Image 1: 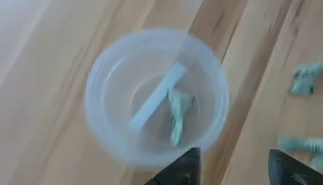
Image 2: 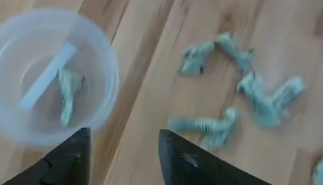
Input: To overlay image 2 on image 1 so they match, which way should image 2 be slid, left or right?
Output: right
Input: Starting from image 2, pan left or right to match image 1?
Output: left
